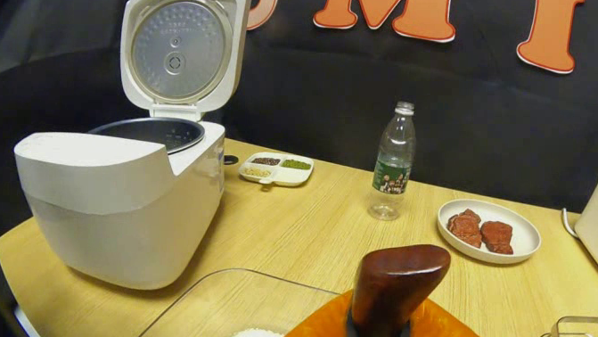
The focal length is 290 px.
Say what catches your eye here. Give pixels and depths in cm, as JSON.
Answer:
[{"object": "worktop", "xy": [302, 240], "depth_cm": 42.3}, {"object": "wooden spoon", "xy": [396, 280], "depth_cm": 7.5}]

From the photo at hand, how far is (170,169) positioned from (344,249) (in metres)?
0.274

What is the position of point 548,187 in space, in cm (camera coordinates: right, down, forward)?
(62.4, 6.1, 51.8)

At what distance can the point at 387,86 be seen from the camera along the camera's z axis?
0.634m

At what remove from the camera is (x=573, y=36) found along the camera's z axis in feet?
1.183

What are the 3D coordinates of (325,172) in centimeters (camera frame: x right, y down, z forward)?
(6.5, 1.1, 69.3)

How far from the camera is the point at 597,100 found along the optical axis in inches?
14.91

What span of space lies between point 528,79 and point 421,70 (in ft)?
0.870

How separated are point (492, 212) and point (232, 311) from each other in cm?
50.8

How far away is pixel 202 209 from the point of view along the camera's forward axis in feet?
1.195

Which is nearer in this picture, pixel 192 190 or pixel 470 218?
pixel 192 190

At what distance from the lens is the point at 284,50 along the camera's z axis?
72.0 centimetres

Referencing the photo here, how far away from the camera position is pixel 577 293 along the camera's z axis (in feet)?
0.741

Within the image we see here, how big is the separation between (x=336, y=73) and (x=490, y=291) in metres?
0.631

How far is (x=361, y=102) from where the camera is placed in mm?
680

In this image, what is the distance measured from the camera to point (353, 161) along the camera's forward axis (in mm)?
751

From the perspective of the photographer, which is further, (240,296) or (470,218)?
(470,218)

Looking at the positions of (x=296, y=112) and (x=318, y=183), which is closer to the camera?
(x=318, y=183)
